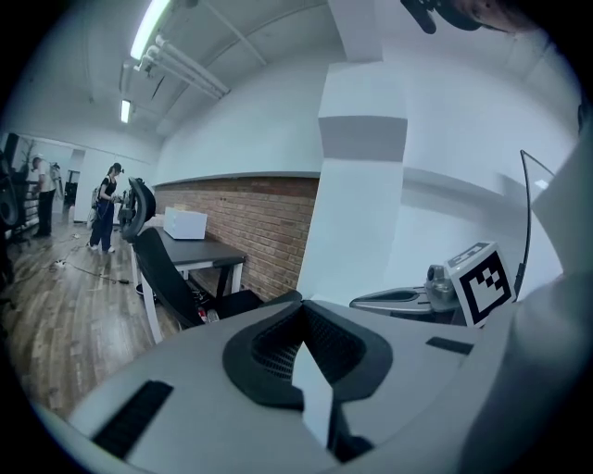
I'm trying to tell which is farther from the camera, point column 421, row 298 or point column 178, row 168.
Answer:
That's point column 178, row 168.
Let me know the depth of point column 197, row 184.
Answer:
Close to 167 cm.
How far off is point column 411, row 193 from whoever took this picture?
Answer:
Somewhere near 67 cm.
what depth is point column 365, row 119 at
Answer:
I'd say 48 cm.
Report the depth value at point column 346, row 295.
Answer:
Point column 346, row 295 sits about 64 cm away.
